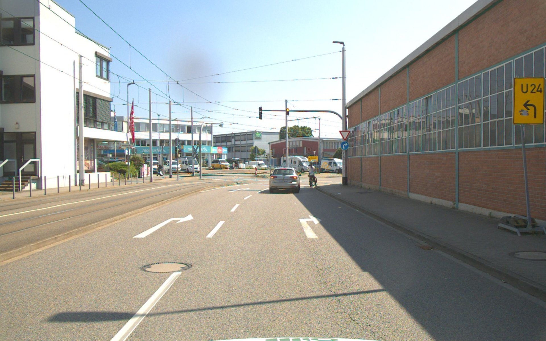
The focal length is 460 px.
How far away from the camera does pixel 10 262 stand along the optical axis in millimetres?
7498

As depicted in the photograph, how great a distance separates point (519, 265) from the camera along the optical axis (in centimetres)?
661

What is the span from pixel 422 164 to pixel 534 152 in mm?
7552

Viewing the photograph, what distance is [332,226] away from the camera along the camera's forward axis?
11971mm

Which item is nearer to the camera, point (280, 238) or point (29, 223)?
point (280, 238)

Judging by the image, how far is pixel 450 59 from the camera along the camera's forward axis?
48.1 ft

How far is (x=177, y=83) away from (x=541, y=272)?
30204 millimetres

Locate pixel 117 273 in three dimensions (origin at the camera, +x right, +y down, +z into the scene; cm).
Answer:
(-231, 145, 662)

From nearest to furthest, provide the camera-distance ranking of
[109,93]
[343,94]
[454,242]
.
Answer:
[454,242] → [343,94] → [109,93]

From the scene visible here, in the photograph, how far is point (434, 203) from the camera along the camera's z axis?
16212mm

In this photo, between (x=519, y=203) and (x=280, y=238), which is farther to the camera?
(x=519, y=203)

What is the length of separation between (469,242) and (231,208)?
9.83m

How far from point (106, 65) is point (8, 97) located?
366 inches

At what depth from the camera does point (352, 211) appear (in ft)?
52.5

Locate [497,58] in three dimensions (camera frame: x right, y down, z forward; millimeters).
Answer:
(5579, -2638, 11627)

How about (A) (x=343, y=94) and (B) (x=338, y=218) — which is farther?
(A) (x=343, y=94)

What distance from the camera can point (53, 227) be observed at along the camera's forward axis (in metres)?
10.7

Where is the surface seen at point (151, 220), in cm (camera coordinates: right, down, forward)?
(-360, 144, 1310)

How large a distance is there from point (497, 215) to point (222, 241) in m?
7.13

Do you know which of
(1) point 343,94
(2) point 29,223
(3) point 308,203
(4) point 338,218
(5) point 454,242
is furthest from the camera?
(1) point 343,94

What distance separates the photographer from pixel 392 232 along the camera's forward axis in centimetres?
1093

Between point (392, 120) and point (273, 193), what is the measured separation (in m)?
8.68

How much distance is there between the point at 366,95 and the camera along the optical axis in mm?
27387
